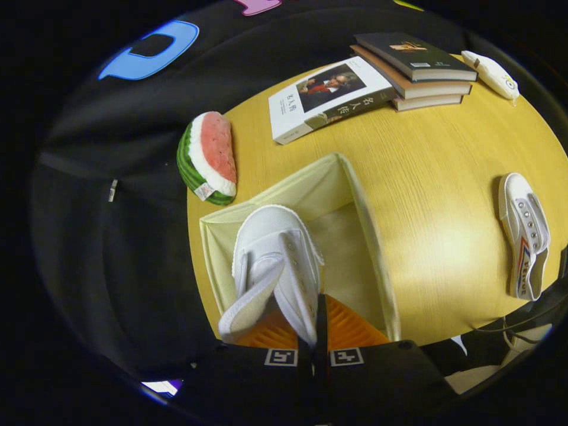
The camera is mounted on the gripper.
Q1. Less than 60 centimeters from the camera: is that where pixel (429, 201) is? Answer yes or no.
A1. yes

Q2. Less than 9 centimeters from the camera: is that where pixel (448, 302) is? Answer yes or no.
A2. no

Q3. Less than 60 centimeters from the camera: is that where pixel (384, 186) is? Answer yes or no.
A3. yes

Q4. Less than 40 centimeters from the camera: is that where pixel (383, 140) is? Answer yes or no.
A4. yes

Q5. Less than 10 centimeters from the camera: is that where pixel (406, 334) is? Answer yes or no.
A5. no

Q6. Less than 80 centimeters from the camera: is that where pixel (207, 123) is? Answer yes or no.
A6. yes

